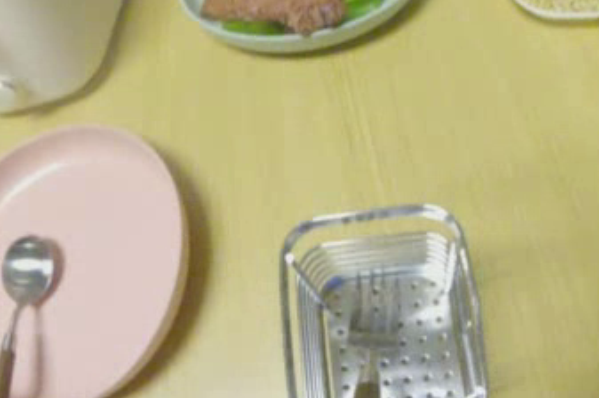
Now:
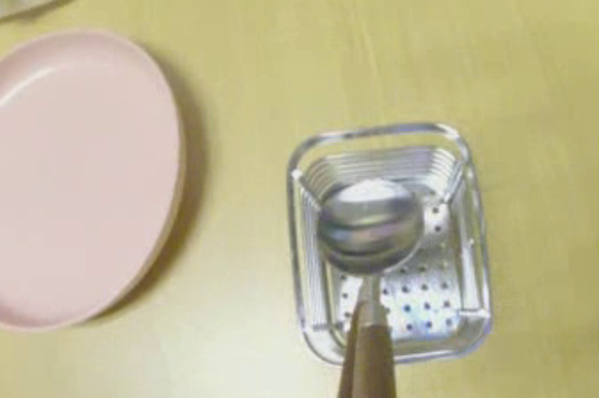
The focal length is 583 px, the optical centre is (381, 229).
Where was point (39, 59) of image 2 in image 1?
[52, 152]
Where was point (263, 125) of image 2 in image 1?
[267, 222]
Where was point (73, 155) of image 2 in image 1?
[81, 245]
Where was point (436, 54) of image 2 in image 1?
[433, 146]
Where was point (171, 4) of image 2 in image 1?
[179, 103]
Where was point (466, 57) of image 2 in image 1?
[463, 148]
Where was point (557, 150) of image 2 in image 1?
[557, 235]
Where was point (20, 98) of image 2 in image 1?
[32, 187]
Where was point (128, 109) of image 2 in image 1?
[135, 201]
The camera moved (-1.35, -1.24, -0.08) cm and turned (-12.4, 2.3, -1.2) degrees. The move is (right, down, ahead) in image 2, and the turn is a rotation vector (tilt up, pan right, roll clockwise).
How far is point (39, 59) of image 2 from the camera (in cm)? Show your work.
Match in image 1: (52, 152)
Lens distortion: too large to triangulate
Estimated depth ≈ 35.0 cm
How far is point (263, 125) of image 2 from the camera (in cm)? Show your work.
Match in image 1: (267, 222)
Lens distortion: too large to triangulate
Estimated depth ≈ 35.4 cm
